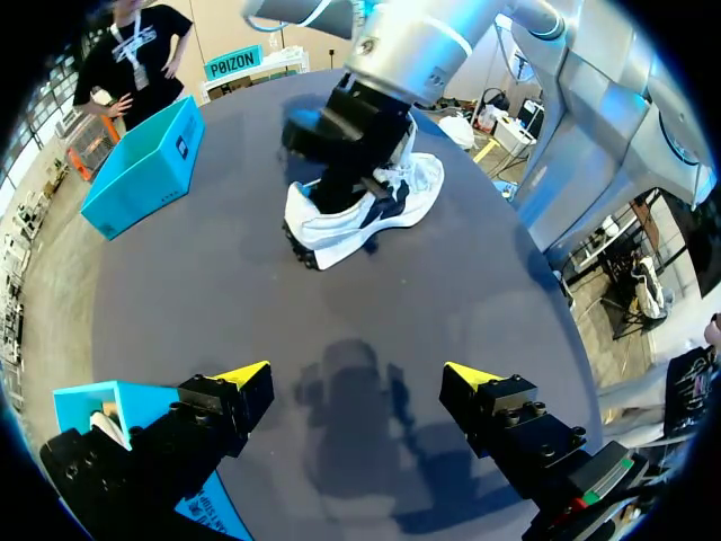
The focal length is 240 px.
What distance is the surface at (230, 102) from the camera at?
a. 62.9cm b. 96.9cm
a. 62.9cm
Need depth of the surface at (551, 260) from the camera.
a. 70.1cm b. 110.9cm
a. 70.1cm
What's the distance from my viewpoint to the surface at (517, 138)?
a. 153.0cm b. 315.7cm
a. 153.0cm
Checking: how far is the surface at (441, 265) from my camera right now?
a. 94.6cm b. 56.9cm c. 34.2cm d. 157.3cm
c. 34.2cm
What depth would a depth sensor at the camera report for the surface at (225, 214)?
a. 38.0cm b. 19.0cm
a. 38.0cm
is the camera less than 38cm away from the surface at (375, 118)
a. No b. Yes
b. Yes
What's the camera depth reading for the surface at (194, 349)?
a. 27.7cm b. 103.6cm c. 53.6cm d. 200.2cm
a. 27.7cm
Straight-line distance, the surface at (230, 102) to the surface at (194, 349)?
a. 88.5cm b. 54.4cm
a. 88.5cm
